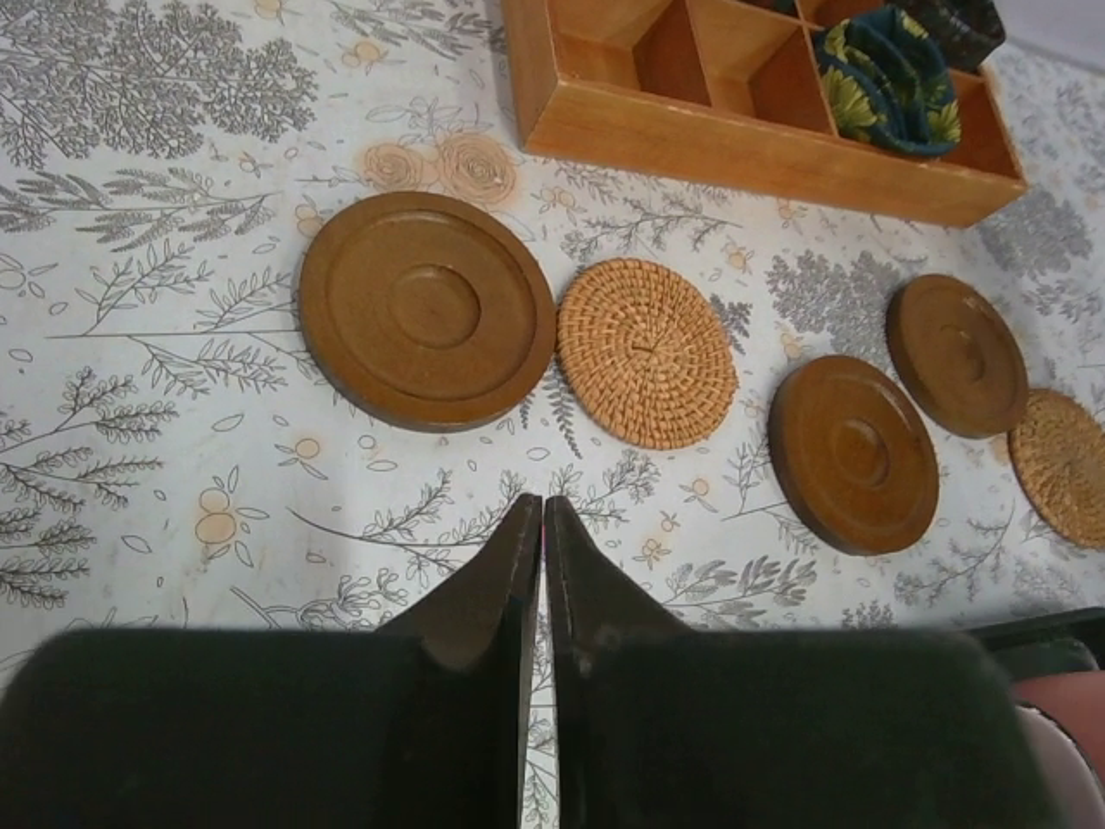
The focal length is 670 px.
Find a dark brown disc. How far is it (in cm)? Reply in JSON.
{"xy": [427, 311], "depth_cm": 28.5}
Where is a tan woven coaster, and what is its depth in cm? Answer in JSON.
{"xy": [643, 344], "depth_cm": 32.5}
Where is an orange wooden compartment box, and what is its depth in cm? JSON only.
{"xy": [696, 90], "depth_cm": 34.8}
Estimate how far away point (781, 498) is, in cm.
33.7
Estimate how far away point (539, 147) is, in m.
0.337
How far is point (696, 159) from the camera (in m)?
0.363
